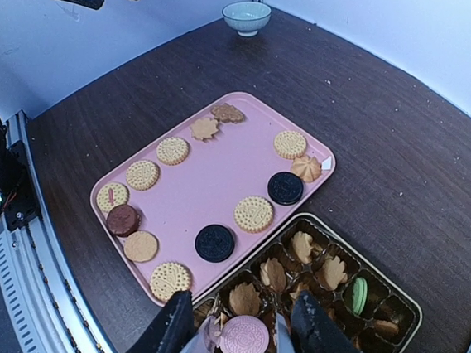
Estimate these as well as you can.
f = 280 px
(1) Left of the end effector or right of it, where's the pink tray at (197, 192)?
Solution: Left.
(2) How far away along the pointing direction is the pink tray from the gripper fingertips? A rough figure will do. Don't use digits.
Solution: Two hundred fifty-five millimetres.
